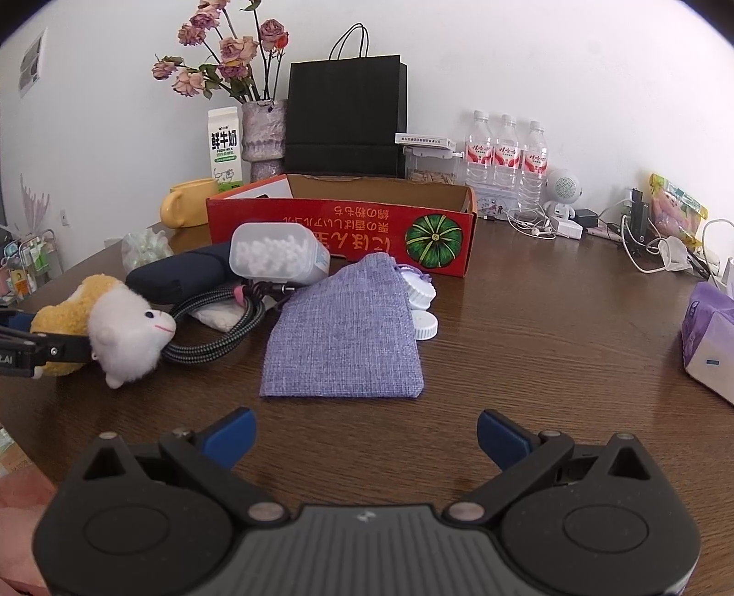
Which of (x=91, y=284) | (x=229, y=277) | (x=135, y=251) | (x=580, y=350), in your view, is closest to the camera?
(x=91, y=284)

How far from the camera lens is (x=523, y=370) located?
0.224 m

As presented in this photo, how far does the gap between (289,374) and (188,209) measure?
1.588 feet

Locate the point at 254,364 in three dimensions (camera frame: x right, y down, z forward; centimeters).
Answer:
(-7.8, 2.3, 22.4)

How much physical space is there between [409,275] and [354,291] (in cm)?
5.4

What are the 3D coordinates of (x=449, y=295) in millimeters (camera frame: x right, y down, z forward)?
(78, -34, 321)

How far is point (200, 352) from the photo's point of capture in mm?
207

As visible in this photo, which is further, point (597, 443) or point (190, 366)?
point (190, 366)

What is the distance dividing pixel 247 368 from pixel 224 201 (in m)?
0.257

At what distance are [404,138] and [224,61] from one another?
0.417 metres

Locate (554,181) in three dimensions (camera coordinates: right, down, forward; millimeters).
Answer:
(402, -323, 605)

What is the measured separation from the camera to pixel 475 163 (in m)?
0.640

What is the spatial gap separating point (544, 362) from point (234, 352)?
0.752ft

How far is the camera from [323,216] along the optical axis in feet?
1.163

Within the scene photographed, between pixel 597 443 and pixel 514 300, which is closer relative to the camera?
pixel 597 443

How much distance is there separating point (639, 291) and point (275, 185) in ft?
1.962

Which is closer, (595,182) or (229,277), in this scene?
(229,277)

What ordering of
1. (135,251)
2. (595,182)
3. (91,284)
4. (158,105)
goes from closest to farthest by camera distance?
1. (91,284)
2. (135,251)
3. (595,182)
4. (158,105)

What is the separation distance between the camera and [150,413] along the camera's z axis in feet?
0.578

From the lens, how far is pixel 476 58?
0.553 m

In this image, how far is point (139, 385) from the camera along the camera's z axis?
0.196 meters

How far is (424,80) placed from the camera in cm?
61.3

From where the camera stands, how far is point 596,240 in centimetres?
58.2
